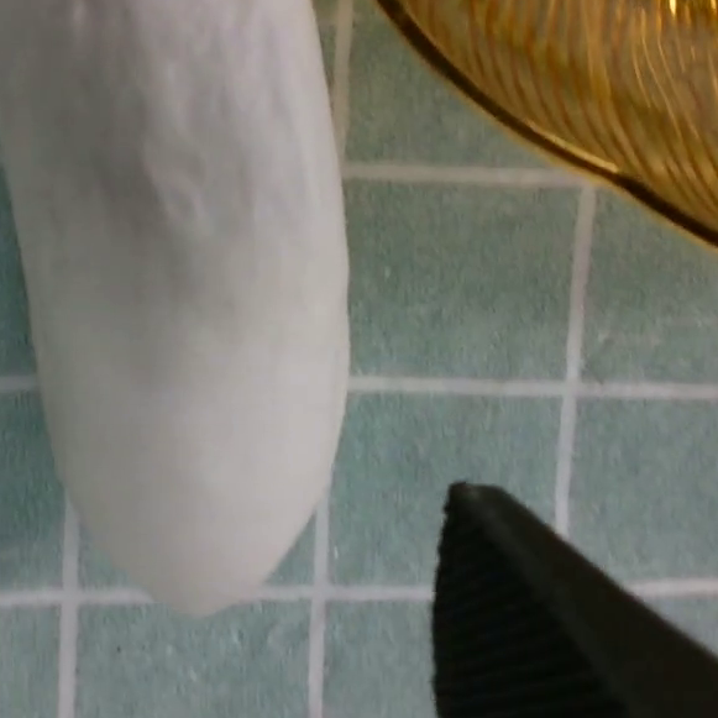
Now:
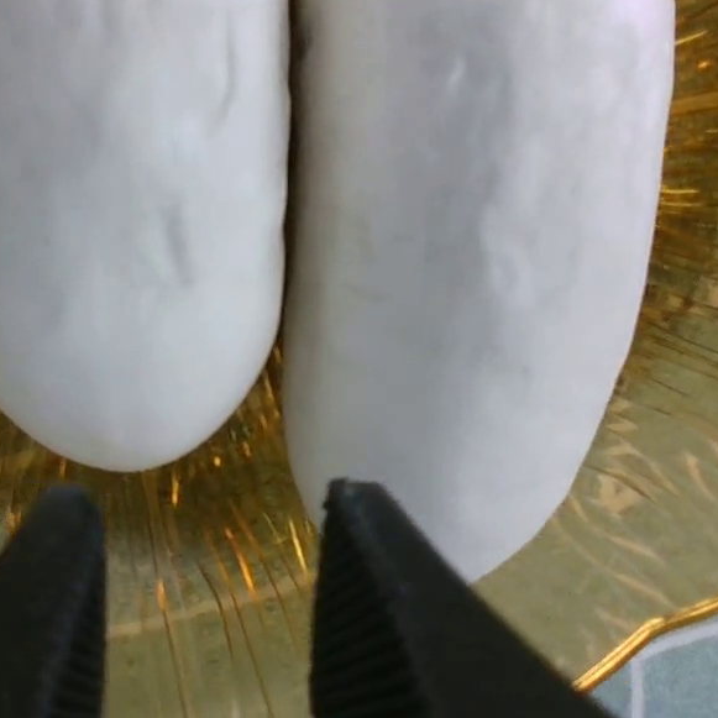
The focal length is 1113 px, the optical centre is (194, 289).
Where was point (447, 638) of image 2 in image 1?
on the gripper
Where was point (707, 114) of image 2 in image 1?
out of view
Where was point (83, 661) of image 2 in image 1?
on the gripper
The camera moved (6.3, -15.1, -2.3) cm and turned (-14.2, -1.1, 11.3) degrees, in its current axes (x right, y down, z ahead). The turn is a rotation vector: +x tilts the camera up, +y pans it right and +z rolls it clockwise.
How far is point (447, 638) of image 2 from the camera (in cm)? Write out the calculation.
Match in image 1: it moves with the camera, so can't triangulate
Estimated depth ≈ 8.4 cm
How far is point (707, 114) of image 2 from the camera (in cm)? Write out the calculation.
Match in image 1: out of view, so can't triangulate
Estimated depth ≈ 20.3 cm
